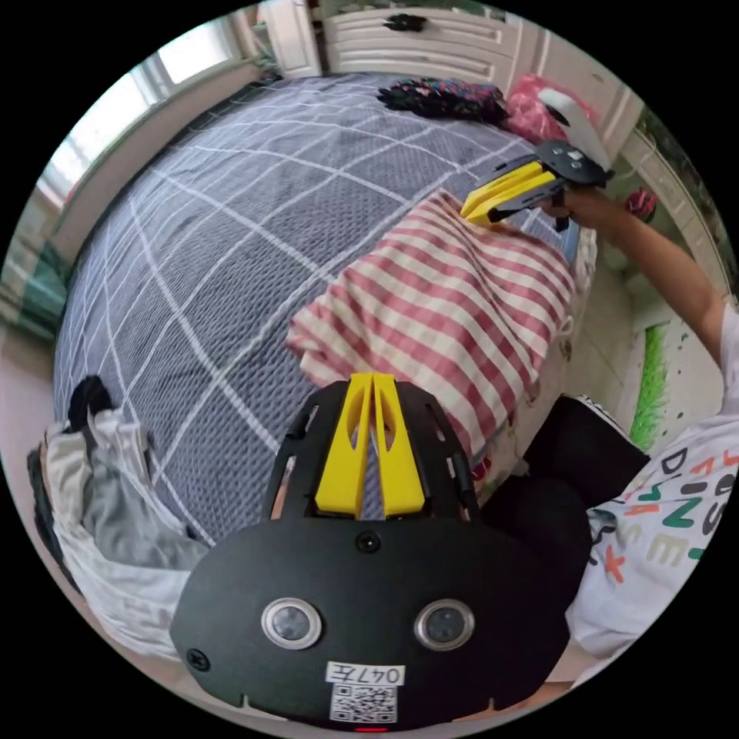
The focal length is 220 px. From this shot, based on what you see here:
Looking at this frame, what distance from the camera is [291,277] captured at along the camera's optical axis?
239mm

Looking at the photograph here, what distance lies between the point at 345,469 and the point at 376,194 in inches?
14.36

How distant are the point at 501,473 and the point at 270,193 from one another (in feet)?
1.80

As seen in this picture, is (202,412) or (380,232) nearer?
(202,412)

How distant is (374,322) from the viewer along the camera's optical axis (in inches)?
7.46

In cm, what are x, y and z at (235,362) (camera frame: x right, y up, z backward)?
(-15.9, 1.5, -22.3)

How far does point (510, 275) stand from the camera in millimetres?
195

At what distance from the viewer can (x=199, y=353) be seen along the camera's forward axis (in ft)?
0.74

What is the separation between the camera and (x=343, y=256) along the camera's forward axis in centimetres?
24.6

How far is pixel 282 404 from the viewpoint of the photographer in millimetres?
215

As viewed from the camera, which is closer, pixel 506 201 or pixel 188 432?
pixel 506 201

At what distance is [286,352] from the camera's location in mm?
225

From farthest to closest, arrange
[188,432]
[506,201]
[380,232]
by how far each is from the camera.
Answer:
1. [380,232]
2. [188,432]
3. [506,201]

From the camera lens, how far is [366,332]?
0.622 ft

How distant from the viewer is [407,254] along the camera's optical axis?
0.19 m

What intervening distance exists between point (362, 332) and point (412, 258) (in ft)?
0.30

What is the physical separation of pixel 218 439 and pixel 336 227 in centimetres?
30.9

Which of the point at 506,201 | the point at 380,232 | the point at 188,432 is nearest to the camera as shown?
the point at 506,201

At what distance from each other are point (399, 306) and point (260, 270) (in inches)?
7.72

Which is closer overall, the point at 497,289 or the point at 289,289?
the point at 497,289

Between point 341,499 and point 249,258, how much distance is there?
321mm

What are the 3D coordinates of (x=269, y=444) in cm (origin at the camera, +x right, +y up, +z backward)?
(-10.6, -7.2, -20.3)

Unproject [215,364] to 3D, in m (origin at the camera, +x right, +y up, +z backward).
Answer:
(-0.190, 0.013, -0.221)
